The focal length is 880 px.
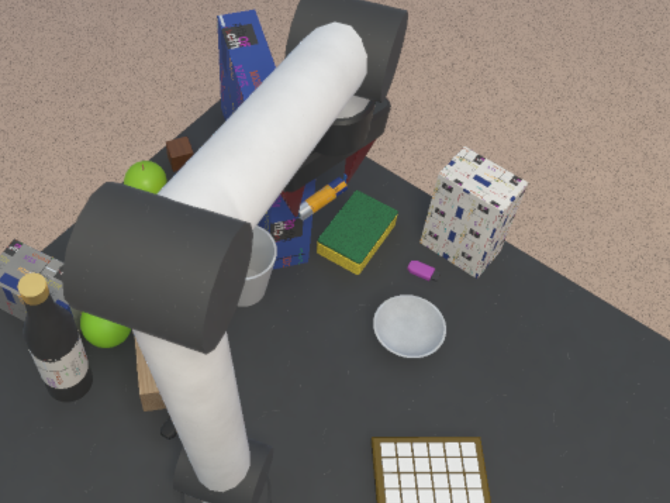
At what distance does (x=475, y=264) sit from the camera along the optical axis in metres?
1.208

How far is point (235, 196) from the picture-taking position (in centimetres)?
53.0

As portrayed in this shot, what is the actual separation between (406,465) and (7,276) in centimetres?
54.6

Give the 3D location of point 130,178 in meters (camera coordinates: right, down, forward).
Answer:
(-0.289, -0.104, 1.219)

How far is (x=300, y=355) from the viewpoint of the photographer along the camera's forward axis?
1140mm

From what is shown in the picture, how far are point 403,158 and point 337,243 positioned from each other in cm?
126.8

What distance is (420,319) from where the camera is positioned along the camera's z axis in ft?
3.872

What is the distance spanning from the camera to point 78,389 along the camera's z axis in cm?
106.1

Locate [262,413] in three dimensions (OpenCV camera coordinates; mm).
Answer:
(-90, 201, 1091)

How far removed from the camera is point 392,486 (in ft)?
3.400

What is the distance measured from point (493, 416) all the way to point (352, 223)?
0.314 meters

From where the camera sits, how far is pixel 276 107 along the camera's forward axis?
604 mm

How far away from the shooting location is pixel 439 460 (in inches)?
41.73

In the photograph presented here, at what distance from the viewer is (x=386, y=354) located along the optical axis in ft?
3.780

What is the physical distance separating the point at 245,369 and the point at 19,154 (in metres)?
1.502

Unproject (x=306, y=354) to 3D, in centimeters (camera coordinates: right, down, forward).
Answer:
(-3.8, 13.3, 114.2)
